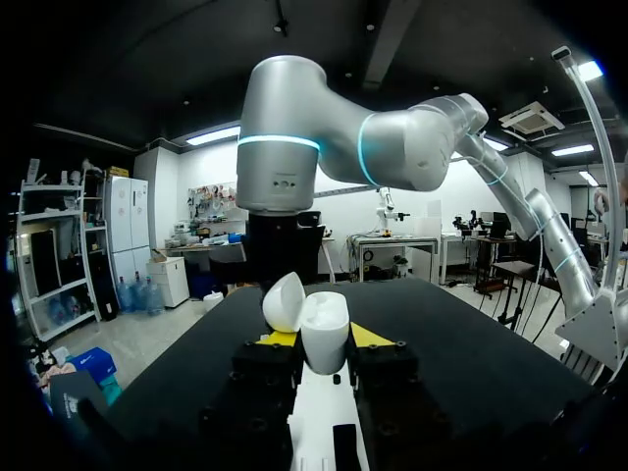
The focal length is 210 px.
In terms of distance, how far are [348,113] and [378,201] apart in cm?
307.5

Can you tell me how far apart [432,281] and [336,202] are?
1.805 m

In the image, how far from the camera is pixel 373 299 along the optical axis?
1.835 ft

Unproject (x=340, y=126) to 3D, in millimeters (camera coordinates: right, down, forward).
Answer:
(13, -131, 197)

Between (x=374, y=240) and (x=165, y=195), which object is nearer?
(x=374, y=240)

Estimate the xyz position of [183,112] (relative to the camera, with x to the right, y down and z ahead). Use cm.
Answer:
(-247.5, -231.1, 232.0)

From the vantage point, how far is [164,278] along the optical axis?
1946 millimetres

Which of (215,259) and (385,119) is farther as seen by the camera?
(215,259)

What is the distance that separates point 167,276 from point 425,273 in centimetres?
360.9

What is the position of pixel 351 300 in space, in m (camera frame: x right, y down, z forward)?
(0.065, 0.150, 0.564)

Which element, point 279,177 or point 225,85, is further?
point 225,85

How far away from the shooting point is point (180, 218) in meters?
3.069

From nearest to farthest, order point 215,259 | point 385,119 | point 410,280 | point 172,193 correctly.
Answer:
1. point 385,119
2. point 215,259
3. point 410,280
4. point 172,193

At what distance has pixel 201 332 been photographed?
1.211ft

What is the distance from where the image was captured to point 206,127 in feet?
8.256

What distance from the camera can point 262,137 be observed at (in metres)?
0.177

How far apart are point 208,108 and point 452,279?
493.0 cm

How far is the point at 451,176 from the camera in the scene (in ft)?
10.169

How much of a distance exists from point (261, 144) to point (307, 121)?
5.2 centimetres

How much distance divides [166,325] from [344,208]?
2.886 metres

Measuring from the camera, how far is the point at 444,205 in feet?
10.272

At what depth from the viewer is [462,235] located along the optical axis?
100.81 inches

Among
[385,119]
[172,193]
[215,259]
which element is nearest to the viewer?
[385,119]
